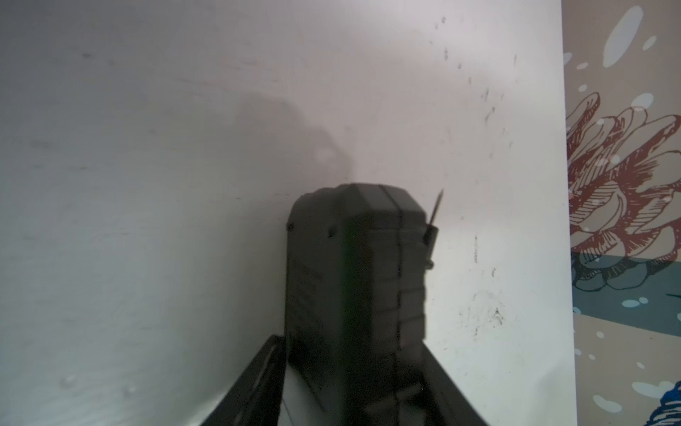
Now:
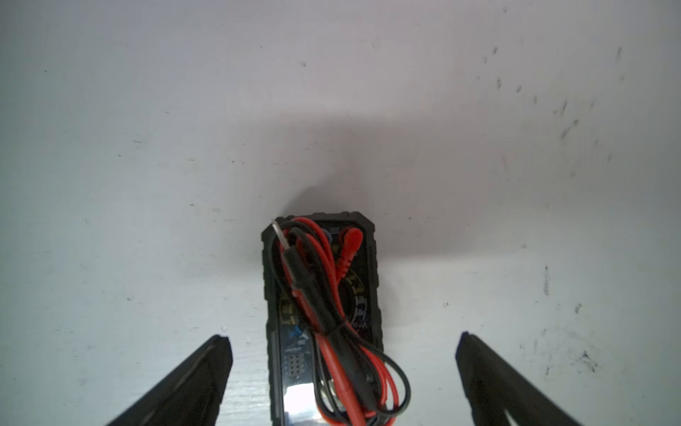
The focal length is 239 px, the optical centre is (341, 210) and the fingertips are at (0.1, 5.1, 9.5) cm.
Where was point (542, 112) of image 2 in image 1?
[474, 94]
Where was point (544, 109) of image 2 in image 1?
[475, 92]
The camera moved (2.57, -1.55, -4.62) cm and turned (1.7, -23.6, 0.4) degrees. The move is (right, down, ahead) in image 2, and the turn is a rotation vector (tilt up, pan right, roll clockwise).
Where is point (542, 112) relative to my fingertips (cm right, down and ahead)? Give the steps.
Match in image 1: (474, 94)
Lens distortion: small
Without the rotation = (474, 94) rotated by (-1.7, 23.6, -0.4) degrees = (648, 53)
Disparity in x = 648 - 542 = 106 px
Pixels from centre = 648 - 341 = 307 px
Depth = (focal length * move right - pixels from centre * move ahead) / disparity = (239 * 2.57 - 307 * (-4.62)) / 106 = (614.23 - (-1418.34)) / 106 = 2032.57 / 106 = 19.2 cm
Right of the camera ~ 16.2 cm
Down from the camera ~ -7.4 cm
From the fingertips = (right, down, depth) - fingertips = (16.2, -7.4, 19.2) - (0.1, 5.1, 9.5) = (16.1, -12.5, 9.7) cm
Between the fingers? no
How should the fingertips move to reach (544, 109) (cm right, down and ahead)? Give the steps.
Match in image 1: (475, 92)
Lens distortion: small
Without the rotation = (475, 92) rotated by (-1.7, 23.6, -0.4) degrees = (650, 50)
Disparity in x = 650 - 544 = 106 px
Pixels from centre = 650 - 341 = 309 px
Depth = (focal length * move right - pixels from centre * move ahead) / disparity = (239 * 2.57 - 309 * (-4.62)) / 106 = (614.23 - (-1427.58)) / 106 = 2041.81 / 106 = 19.3 cm
Right of the camera ~ 16.5 cm
Down from the camera ~ -7.6 cm
From the fingertips = (right, down, depth) - fingertips = (16.5, -7.6, 19.3) - (0.1, 5.1, 9.5) = (16.4, -12.7, 9.8) cm
Between the fingers? no
